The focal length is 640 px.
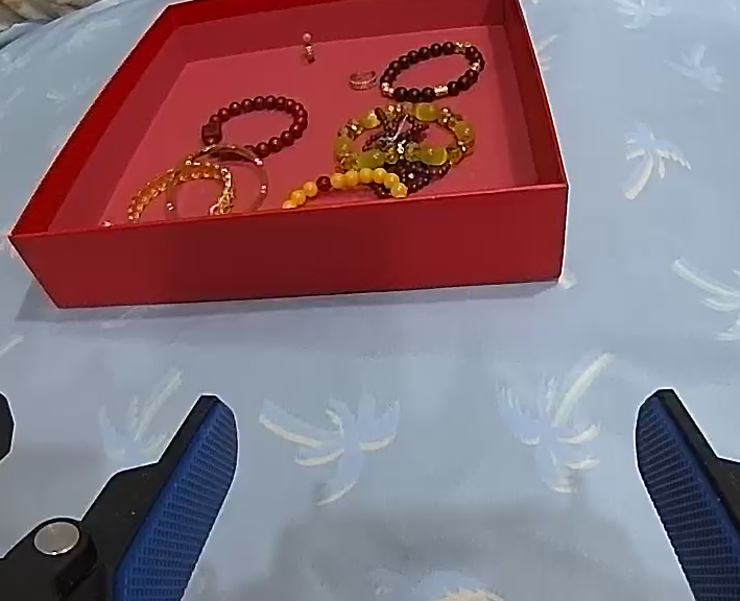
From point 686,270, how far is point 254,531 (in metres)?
0.198

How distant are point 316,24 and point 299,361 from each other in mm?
271

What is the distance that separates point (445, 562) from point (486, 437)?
47 millimetres

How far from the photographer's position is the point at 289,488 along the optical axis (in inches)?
8.59

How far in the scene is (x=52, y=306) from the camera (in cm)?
29.6

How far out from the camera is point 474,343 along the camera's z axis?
0.794ft

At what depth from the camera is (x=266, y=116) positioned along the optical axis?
0.377 meters

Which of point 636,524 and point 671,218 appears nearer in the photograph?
point 636,524

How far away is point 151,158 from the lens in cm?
36.8

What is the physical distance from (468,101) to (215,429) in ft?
0.948

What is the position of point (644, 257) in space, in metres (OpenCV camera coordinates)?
(0.116, -0.017, 0.257)

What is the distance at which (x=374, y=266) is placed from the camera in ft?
0.838

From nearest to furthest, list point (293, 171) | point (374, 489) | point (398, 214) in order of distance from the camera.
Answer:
point (374, 489) → point (398, 214) → point (293, 171)

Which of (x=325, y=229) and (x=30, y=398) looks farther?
(x=30, y=398)

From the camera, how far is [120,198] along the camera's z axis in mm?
346

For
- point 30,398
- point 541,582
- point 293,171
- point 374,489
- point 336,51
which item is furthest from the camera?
point 336,51

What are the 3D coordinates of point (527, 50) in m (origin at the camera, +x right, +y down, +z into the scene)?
(0.077, -0.123, 0.296)

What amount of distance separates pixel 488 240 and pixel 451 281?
2.7 centimetres

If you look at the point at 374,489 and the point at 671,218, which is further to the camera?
the point at 671,218

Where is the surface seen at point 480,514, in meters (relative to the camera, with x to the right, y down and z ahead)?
(0.034, 0.070, 0.199)

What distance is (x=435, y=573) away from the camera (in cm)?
19.0

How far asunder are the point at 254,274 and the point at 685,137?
22.8 cm

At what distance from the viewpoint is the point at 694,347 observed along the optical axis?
222 mm
